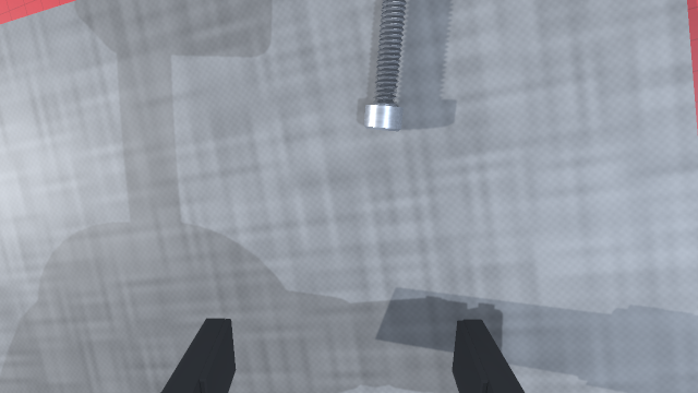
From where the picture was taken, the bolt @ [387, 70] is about 141 mm away.
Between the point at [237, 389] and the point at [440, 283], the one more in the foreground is the point at [440, 283].
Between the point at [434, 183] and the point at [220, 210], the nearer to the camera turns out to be the point at [434, 183].
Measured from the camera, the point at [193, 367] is 122 mm away.
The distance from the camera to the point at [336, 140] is 158 mm.
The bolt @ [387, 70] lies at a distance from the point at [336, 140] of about 31 mm.
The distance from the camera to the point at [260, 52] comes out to 161 mm.
